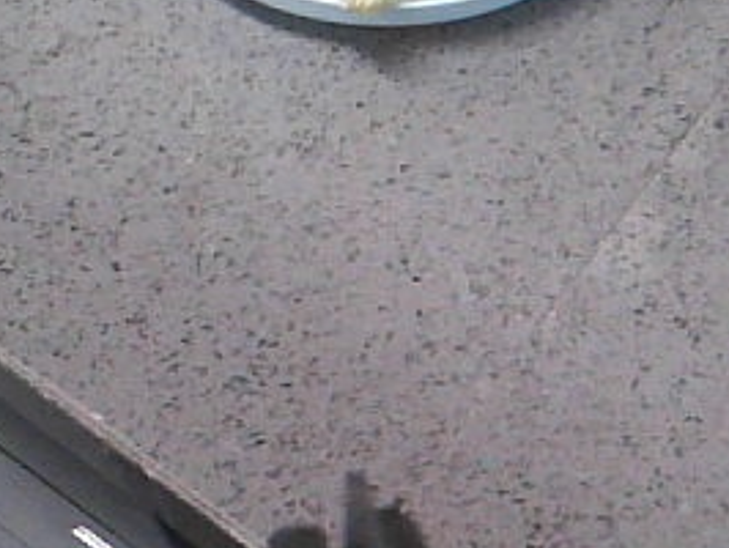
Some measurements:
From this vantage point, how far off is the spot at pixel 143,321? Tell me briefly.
Roughly 0.354 meters.
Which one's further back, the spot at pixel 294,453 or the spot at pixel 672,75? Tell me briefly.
The spot at pixel 672,75 is the more distant one.
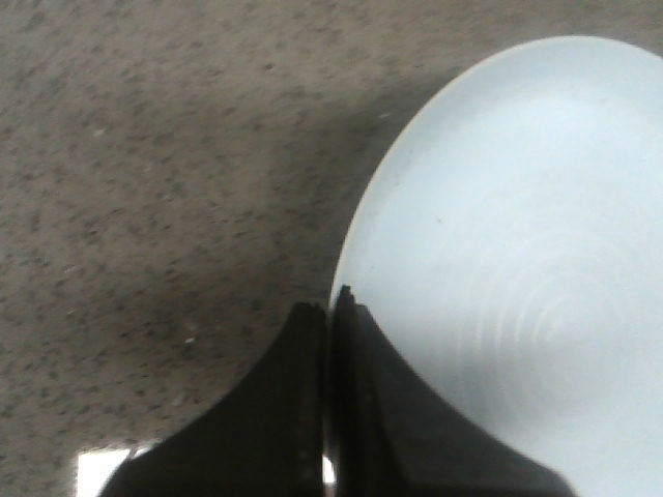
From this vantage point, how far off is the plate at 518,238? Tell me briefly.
Roughly 0.165 meters.
